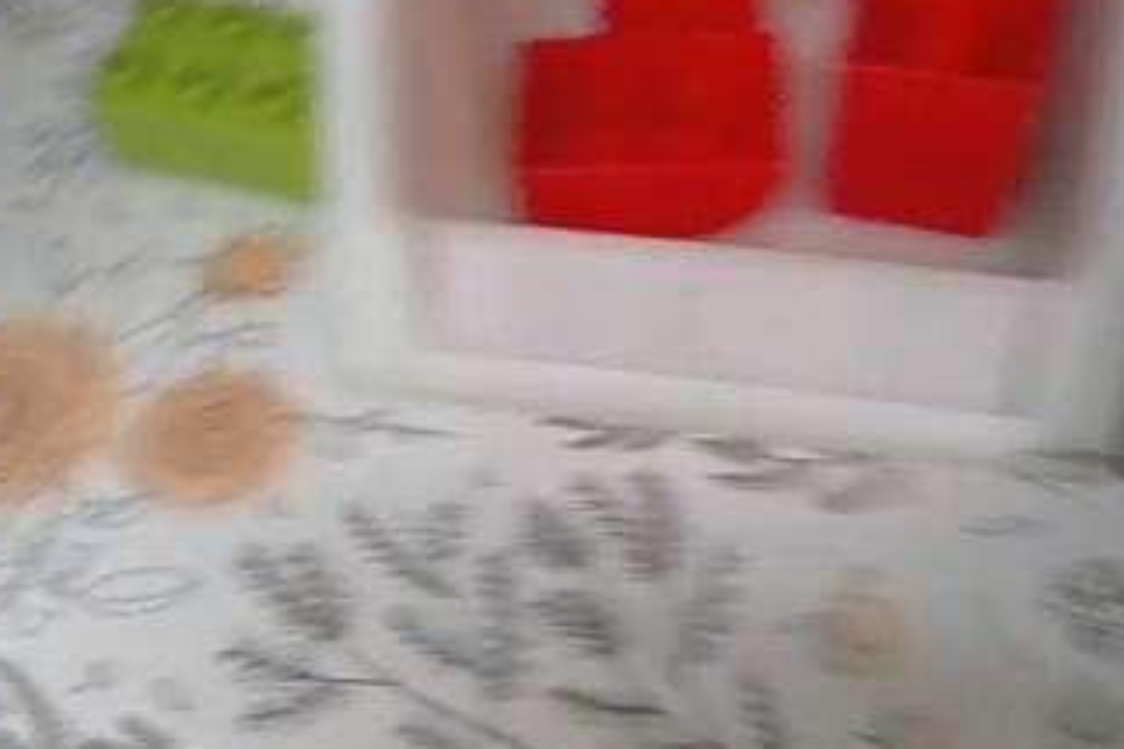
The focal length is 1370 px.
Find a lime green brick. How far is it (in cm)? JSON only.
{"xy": [204, 78], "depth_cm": 25.7}
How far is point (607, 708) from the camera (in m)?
0.220
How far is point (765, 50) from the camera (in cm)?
24.1
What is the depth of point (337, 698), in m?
0.225
